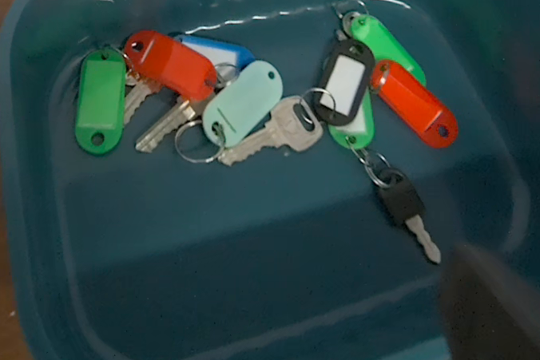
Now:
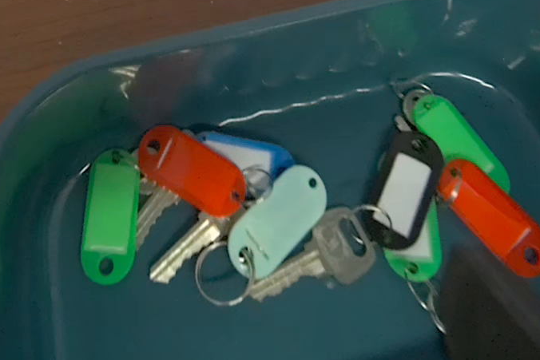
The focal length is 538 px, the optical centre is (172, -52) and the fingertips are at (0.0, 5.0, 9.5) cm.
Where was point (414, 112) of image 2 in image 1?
[351, 27]
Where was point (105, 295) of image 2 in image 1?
[98, 161]
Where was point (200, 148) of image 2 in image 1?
[178, 47]
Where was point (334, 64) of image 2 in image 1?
out of view
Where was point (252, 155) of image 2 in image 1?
[221, 54]
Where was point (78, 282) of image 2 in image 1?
[74, 151]
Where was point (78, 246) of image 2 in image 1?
[73, 124]
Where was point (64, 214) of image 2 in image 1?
[59, 100]
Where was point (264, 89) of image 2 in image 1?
[230, 3]
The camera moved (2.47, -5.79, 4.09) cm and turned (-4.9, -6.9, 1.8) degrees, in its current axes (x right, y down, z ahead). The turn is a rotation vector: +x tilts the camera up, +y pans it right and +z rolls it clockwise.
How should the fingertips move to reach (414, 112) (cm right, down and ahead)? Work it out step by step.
Same point in image 1: (351, 27)
Lens distortion: small
With the camera's turn undone = (351, 27) rotated by (4.9, 6.9, -1.8) degrees = (426, -24)
Disparity in y = -24 - 112 = -136 px
Pixels from centre = -24 - (-52) = 28 px
Depth = (focal length * move down - pixels from centre * move ahead) / disparity = (538 * (-5.79) - 28 * 4.09) / (-136) = (-3115.02 - 114.52) / (-136) = -3229.54 / (-136) = 23.7 cm
Right of the camera ~ 10.7 cm
Down from the camera ~ 6.7 cm
Offset = (right, down, depth) - fingertips = (10.7, 6.7, 23.7) - (0.0, 5.0, 9.5) = (10.7, 1.7, 14.2) cm
If I closed now, would that point be between the fingertips? no
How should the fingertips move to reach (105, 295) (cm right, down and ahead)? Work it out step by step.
Same point in image 1: (98, 161)
Lens distortion: small
With the camera's turn undone = (98, 161) rotated by (4.9, 6.9, -1.8) degrees = (170, 109)
Disparity in y = 109 - 295 = -186 px
Pixels from centre = 109 - (-52) = 161 px
Depth = (focal length * move down - pixels from centre * move ahead) / disparity = (538 * (-5.79) - 161 * 4.09) / (-186) = (-3115.02 - 658.49) / (-186) = -3773.51 / (-186) = 20.3 cm
Right of the camera ~ -2.5 cm
Down from the camera ~ 12.2 cm
Offset = (right, down, depth) - fingertips = (-2.5, 12.2, 20.3) - (0.0, 5.0, 9.5) = (-2.5, 7.2, 10.8) cm
If I closed now, would that point be between the fingertips? no
